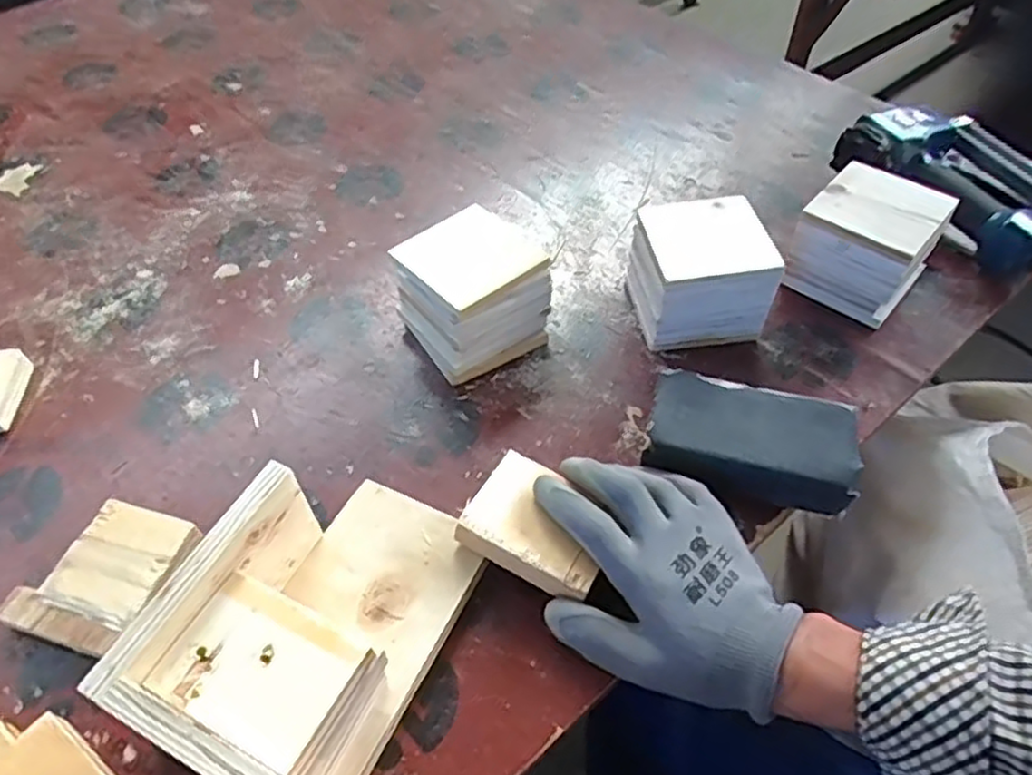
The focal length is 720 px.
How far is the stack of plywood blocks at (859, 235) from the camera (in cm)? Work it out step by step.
Opposite edges: (899, 176), (834, 311)
Actual size: about 12.7 cm
Size in the image = sqrt((899 - 834)^2 + (311 - 176)^2) = 150 px
Depth = focal length * actual size / size in the image = 720 * 12.7 / 150 = 61.0 cm
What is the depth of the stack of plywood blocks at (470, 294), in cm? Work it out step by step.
Opposite edges: (407, 328), (548, 253)
Actual size: about 12.9 cm
Size in the image = sqrt((548 - 407)^2 + (328 - 253)^2) = 160 px
Depth = focal length * actual size / size in the image = 720 * 12.9 / 160 = 58.0 cm
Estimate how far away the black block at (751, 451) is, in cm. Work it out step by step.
Opposite edges: (650, 422), (862, 466)
Actual size: about 15.2 cm
Size in the image = sqrt((862 - 650)^2 + (466 - 422)^2) = 217 px
Depth = focal length * actual size / size in the image = 720 * 15.2 / 217 = 50.4 cm
